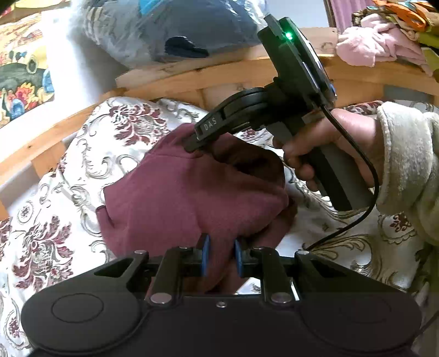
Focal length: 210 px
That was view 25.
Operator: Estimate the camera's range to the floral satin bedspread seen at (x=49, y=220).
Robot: approx. 29.4 cm
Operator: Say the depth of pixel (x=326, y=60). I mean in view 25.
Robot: approx. 33.0 cm
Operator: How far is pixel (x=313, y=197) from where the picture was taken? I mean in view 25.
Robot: approx. 25.8 cm
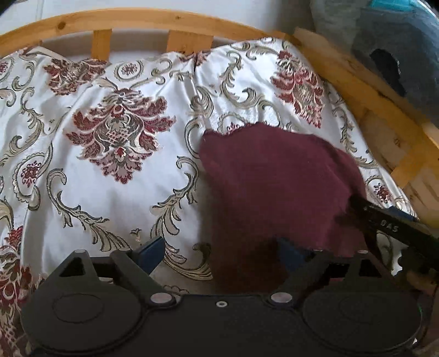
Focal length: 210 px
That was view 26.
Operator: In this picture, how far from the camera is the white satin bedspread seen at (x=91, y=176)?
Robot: approx. 23.3 cm
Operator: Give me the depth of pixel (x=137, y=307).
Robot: approx. 5.3 cm
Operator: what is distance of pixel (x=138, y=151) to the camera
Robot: approx. 27.8 cm
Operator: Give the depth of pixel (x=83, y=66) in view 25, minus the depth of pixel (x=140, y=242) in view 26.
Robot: 30.6 cm
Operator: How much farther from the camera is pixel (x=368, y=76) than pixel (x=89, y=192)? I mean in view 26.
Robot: approx. 13.5 cm
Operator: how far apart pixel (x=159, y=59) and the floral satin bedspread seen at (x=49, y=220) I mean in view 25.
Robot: approx. 46.2 cm
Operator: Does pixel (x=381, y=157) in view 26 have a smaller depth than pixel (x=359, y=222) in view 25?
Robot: nope
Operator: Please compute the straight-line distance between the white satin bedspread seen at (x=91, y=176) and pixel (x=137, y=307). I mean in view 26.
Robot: approx. 23.9 cm
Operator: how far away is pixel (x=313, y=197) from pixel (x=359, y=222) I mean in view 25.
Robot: approx. 7.7 cm
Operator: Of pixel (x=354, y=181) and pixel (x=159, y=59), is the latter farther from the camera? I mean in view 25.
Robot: yep
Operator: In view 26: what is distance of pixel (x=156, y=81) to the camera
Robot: approx. 35.3 cm
